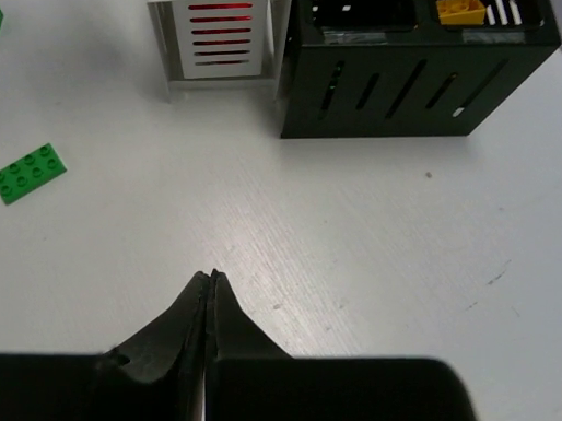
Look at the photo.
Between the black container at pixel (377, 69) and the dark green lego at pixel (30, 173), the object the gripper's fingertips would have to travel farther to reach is the dark green lego.
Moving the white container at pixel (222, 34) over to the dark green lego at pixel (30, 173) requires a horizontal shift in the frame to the left.
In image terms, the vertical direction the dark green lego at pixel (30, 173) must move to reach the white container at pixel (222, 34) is up.
